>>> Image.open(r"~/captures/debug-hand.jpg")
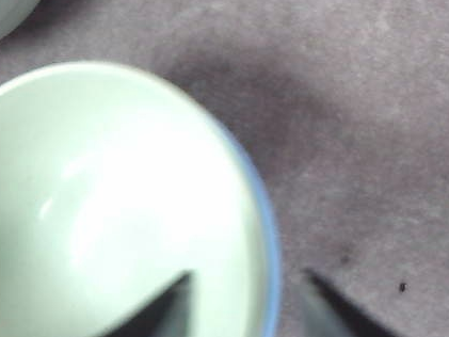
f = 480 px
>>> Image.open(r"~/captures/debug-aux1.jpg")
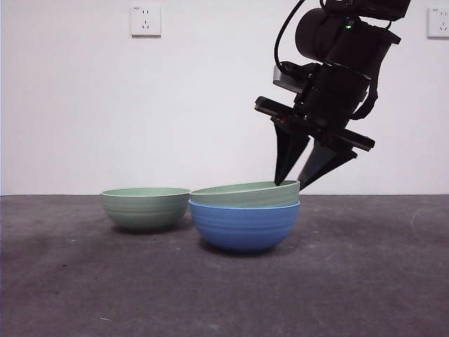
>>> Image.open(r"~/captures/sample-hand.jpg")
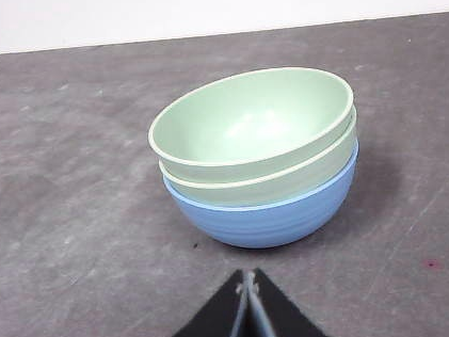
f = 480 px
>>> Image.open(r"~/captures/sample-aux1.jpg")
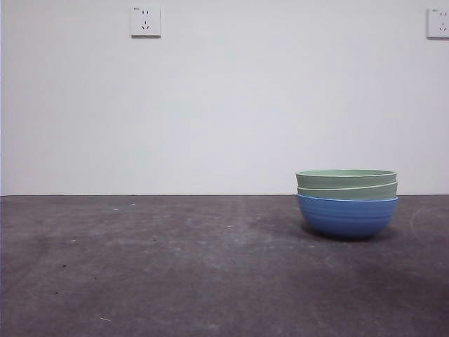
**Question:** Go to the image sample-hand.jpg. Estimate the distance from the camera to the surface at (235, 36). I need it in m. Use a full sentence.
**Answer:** The range from the camera to the surface at (235, 36) is 0.785 metres.

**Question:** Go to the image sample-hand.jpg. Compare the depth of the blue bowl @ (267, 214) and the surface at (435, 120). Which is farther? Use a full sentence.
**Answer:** Depth comparison of the blue bowl @ (267, 214) and the surface at (435, 120): the farther is the surface at (435, 120).

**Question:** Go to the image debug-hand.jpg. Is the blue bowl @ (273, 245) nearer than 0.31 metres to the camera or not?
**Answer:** Yes

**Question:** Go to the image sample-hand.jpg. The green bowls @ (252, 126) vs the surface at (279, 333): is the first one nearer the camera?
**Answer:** No

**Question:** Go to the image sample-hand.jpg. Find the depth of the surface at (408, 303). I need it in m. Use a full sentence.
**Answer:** The range from the camera to the surface at (408, 303) is 0.264 metres.

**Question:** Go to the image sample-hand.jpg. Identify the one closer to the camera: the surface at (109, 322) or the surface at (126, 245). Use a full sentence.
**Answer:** Between the surface at (126, 245) and the surface at (109, 322), the nearer to the camera turns out to be the surface at (109, 322).

